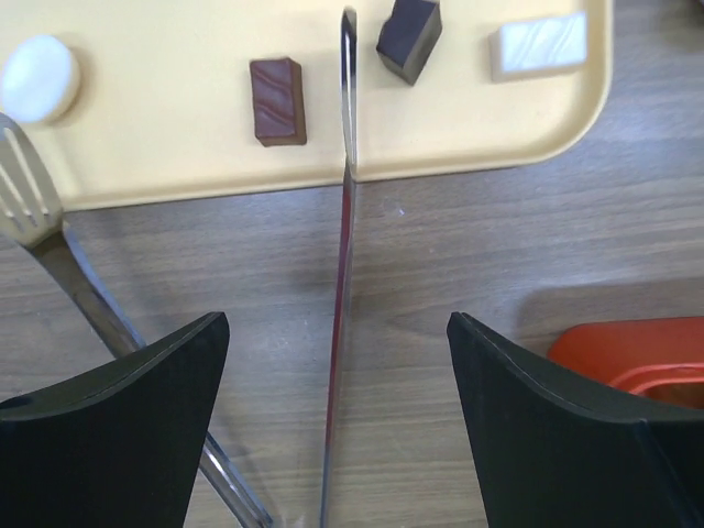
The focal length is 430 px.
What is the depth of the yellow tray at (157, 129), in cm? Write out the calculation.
Real span ≈ 23.7 cm
Edges: (76, 105), (602, 105)
Span in pixels = 602 - 76 = 526 px
Depth = focal length · real span / span in pixels = 430 · 23.7 / 526 = 19.4 cm
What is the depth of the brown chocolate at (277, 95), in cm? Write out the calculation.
Real span ≈ 3.4 cm
Edges: (275, 59), (281, 145)
Span in pixels = √((281 - 275)² + (145 - 59)²) = 86 px
Depth = focal length · real span / span in pixels = 430 · 3.4 / 86 = 17.0 cm
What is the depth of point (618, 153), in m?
0.192
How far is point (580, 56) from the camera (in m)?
0.170
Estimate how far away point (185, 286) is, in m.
0.218
